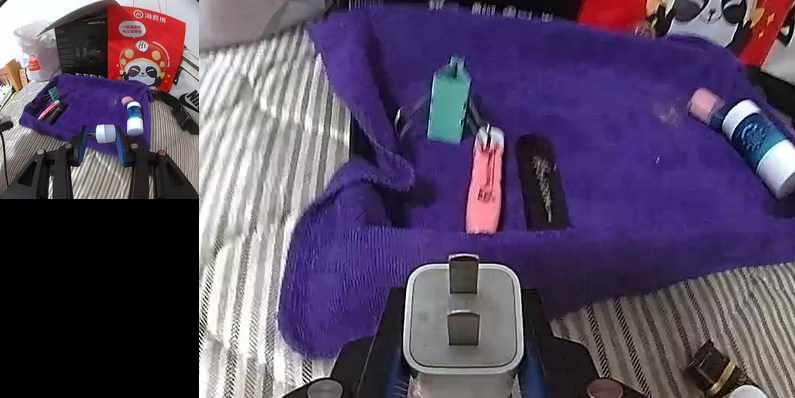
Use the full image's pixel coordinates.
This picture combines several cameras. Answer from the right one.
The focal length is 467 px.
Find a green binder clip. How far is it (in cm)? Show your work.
Position in the image: (449, 100)
Opposite edges: (444, 141), (453, 57)
Apparent span = √((453 - 444)² + (141 - 57)²) = 84 px
Real span ≈ 4.8 cm
Depth = focal length × real span / apparent span = 467 × 4.8 / 84 = 26.7 cm
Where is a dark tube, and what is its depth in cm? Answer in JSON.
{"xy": [717, 363], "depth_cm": 18.4}
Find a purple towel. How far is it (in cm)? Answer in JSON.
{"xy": [622, 203], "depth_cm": 25.7}
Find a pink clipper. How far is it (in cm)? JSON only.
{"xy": [486, 181], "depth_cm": 23.3}
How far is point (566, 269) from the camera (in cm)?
18.9
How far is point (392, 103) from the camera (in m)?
0.28
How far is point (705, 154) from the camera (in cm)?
31.1
